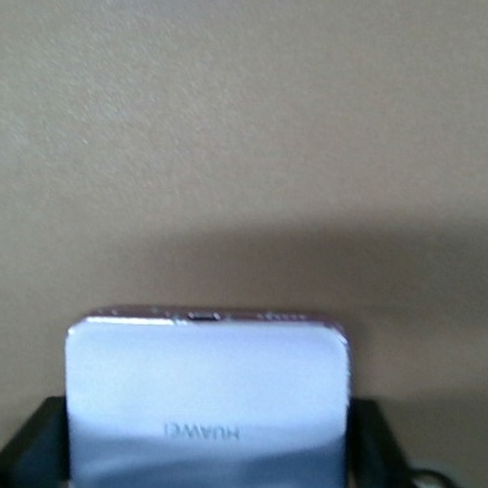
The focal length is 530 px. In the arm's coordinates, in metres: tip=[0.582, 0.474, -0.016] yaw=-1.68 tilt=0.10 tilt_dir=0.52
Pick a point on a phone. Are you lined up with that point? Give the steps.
Phone: pixel (208, 435)
Where the gripper would land: (217, 416)
Offset right in the image ~ 0.001 m
Offset up in the image ~ 0.007 m (measured parallel to the ground, though from here the point appears below the landing spot)
Image right, in the arm's axes = (cos(yaw), sin(yaw)) = (cos(-1.68), sin(-1.68)) = (-0.109, -0.994)
Image up, in the arm's axes = (-sin(yaw), cos(yaw)) = (0.994, -0.109)
Move = offset right * image right + offset up * image up = 0.001 * (-0.109, -0.994) + 0.007 * (0.994, -0.109) = (0.007, -0.002) m
New position = tip + move = (0.582, 0.474) + (0.007, -0.002) = (0.589, 0.472) m
Length of the move = sqrt(0.007**2 + (-0.002)**2) = 0.007 m
Lined up (within 0.02 m)? 0.007 < 0.02, so yes
